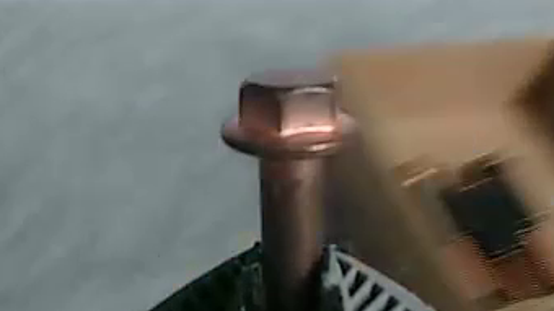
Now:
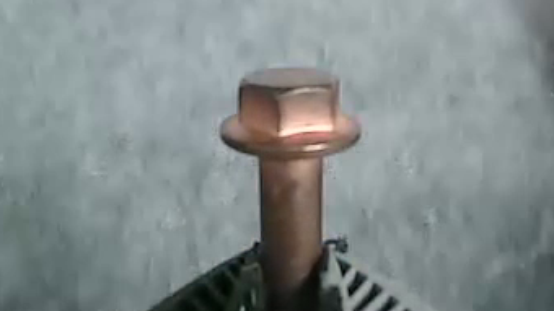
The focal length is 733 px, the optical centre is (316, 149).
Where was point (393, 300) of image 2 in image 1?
on the gripper
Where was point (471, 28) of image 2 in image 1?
[218, 181]
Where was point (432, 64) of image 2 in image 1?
[184, 224]
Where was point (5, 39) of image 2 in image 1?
out of view
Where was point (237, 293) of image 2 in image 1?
on the gripper
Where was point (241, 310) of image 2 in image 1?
on the gripper
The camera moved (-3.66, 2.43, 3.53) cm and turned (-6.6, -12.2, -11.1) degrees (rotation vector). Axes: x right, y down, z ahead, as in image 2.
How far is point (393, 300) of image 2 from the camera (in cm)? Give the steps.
In image 1: it moves with the camera, so can't triangulate
Depth by eye ≈ 11.2 cm
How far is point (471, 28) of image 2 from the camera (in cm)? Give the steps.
In image 1: (218, 181)
Lens distortion: small
Without the rotation = (218, 181) rotated by (6.6, 12.2, 11.1) degrees = (378, 92)
Shift in x = 378 - 471 = -93 px
Pixels from centre = 378 - 316 = 62 px
Depth = (focal length * move right - pixels from centre * move ahead) / shift = (733 * (-3.66) - 62 * 3.53) / (-93) = (-2682.78 - 218.86) / (-93) = -2901.64 / (-93) = 31.2 cm
